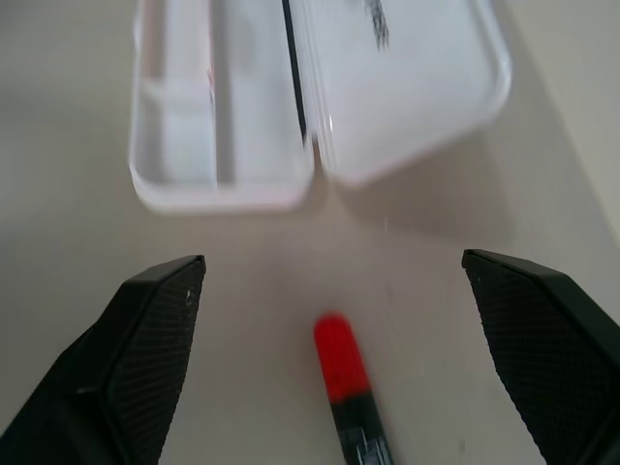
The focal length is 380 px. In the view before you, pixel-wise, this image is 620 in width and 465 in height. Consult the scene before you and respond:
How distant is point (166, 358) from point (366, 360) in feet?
0.420

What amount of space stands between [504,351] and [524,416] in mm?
13

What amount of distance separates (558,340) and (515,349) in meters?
0.013

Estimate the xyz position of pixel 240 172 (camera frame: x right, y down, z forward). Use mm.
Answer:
(-35, -34, 205)

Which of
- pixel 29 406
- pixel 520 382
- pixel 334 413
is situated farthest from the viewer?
pixel 334 413

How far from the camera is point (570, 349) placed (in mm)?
63

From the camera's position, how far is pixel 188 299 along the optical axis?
87 millimetres

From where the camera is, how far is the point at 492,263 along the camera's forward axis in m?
0.086

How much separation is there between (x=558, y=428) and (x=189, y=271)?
78mm

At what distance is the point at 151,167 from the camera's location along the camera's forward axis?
20.1 centimetres

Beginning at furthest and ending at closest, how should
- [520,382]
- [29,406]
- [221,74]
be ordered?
[221,74], [520,382], [29,406]

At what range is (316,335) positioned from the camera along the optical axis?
183mm

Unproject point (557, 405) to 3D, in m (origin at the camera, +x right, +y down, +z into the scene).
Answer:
(0.043, 0.029, 0.065)

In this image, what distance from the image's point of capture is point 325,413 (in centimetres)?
17.2

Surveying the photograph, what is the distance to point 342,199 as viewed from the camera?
207 mm

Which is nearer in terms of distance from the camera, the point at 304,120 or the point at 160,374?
the point at 160,374

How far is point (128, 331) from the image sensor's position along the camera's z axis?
0.061m

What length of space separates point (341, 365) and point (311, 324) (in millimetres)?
24

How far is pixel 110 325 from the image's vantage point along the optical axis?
0.062m

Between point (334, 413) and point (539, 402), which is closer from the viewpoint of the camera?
point (539, 402)

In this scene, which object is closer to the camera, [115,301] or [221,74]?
[115,301]

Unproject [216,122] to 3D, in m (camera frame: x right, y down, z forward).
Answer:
(-0.049, -0.062, 0.210)

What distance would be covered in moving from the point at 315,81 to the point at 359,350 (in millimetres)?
141
